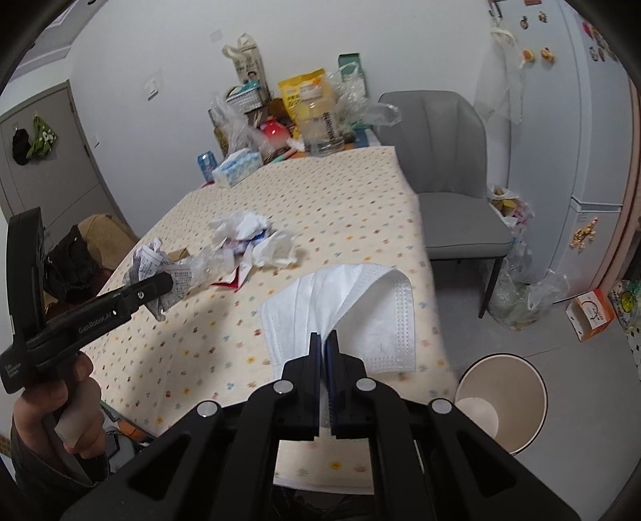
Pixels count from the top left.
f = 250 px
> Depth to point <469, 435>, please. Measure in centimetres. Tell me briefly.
Point <469, 435> lies at roughly 4.9 centimetres from the camera.
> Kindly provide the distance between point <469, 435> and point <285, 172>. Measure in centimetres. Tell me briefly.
Measured in 3D, the distance from point <469, 435> to point <285, 172> is 66.9 centimetres.
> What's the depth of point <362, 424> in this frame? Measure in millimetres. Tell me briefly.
The range from the camera to point <362, 424> is 64 millimetres.
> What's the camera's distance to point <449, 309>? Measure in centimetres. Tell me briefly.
The camera is separated from point <449, 309> by 102.4 centimetres.
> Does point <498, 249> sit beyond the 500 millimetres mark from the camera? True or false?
True.
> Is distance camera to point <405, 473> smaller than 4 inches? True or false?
True.
